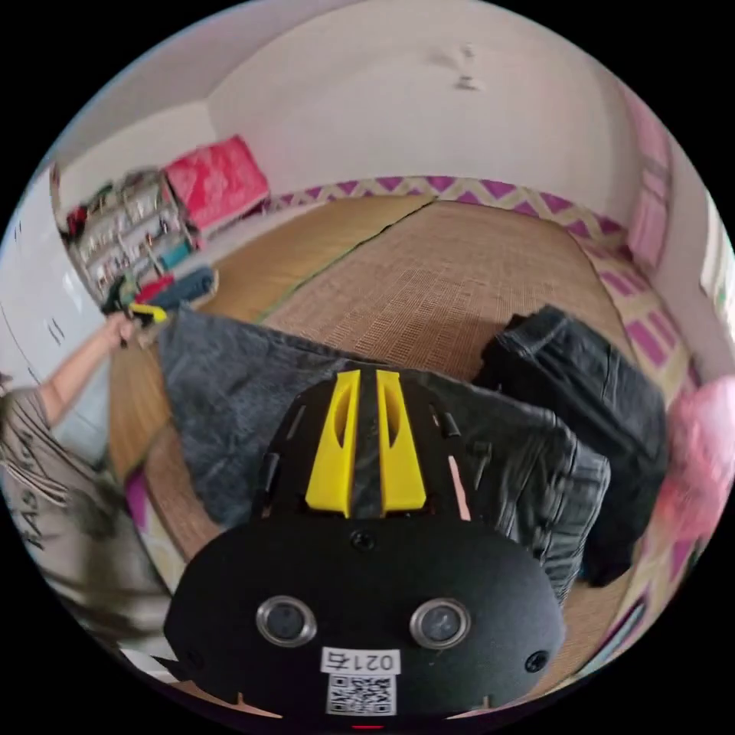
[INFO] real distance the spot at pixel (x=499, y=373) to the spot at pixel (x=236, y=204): 309.0 cm.
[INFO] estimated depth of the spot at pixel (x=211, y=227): 176.5 cm.
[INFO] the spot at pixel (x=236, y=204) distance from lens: 182.6 cm.
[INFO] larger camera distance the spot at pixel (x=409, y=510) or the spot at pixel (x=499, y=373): The spot at pixel (x=499, y=373).
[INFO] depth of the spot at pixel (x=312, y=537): 4.5 cm.
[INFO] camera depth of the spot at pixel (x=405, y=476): 6.6 cm.
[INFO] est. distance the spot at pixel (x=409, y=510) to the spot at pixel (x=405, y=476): 1.1 cm.
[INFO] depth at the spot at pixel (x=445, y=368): 38.2 cm.
